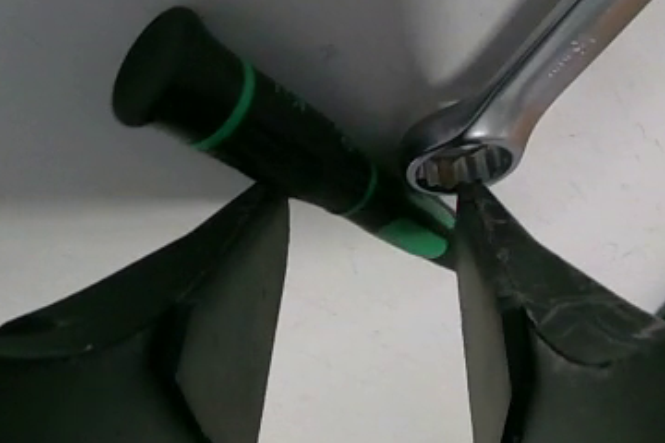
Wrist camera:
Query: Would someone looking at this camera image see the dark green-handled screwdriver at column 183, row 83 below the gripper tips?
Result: no
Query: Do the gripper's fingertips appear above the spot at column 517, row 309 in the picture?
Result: yes
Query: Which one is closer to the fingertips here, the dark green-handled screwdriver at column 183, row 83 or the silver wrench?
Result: the silver wrench
